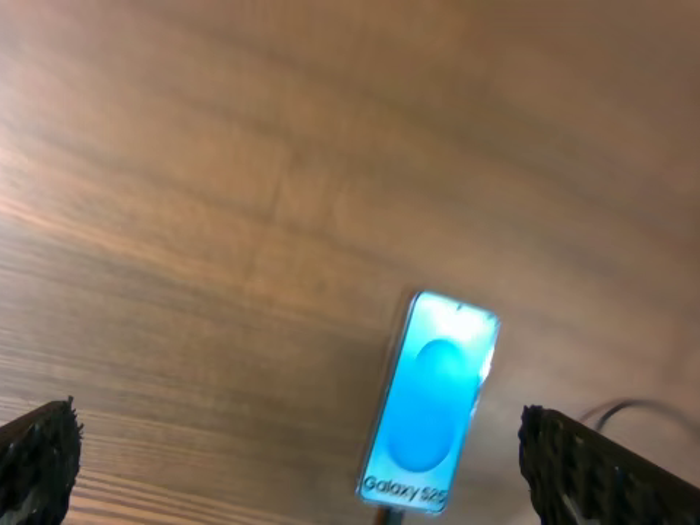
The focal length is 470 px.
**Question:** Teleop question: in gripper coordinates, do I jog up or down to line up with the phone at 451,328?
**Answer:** down

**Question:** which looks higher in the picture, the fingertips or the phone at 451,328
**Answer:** the phone at 451,328

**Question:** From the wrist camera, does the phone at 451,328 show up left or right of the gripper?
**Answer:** right

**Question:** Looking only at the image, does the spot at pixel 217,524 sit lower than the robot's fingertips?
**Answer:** yes

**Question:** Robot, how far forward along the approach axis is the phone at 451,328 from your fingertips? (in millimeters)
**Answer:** 207

